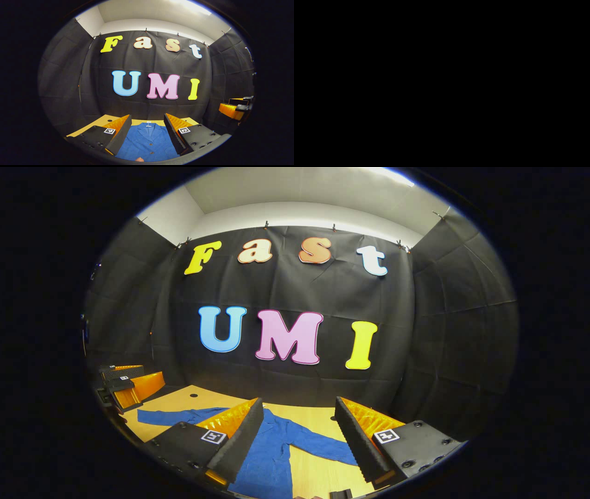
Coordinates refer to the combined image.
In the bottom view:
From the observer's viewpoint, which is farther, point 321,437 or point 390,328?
point 390,328

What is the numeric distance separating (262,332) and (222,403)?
53.4 centimetres

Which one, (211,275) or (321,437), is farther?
(211,275)

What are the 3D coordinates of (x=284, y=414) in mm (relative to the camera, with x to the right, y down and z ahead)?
(-58, 488, 674)

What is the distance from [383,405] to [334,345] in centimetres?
61.6

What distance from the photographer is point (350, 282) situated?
2.520 ft

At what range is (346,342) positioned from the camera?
77.5cm

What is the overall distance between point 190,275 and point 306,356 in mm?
1029

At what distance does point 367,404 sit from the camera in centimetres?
77.7

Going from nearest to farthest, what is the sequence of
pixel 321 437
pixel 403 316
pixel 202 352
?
pixel 321 437
pixel 403 316
pixel 202 352

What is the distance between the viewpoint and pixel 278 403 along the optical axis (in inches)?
31.96

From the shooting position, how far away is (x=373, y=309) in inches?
30.11

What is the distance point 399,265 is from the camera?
0.728m

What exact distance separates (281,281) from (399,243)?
98.8 centimetres

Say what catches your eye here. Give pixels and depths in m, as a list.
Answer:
- jacket [271,448]: 0.365 m

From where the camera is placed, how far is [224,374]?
2.716ft

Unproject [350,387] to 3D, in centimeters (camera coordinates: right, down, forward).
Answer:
(33.0, 36.5, 78.6)

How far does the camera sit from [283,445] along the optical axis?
0.395 m
